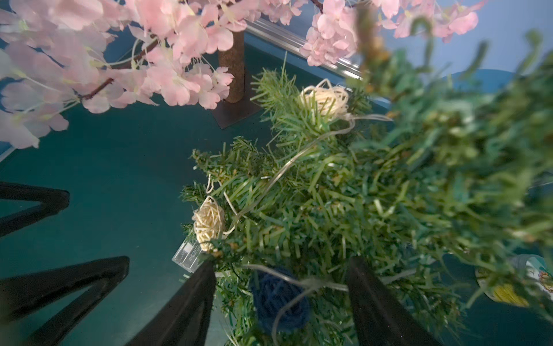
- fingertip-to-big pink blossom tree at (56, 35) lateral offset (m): 0.17 left
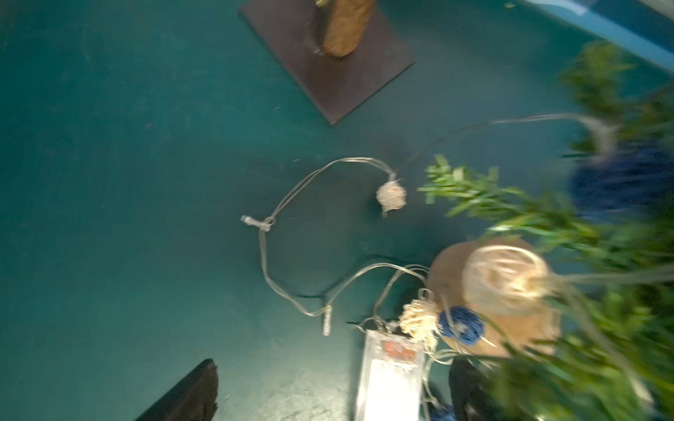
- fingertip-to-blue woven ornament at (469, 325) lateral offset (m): 0.10 right
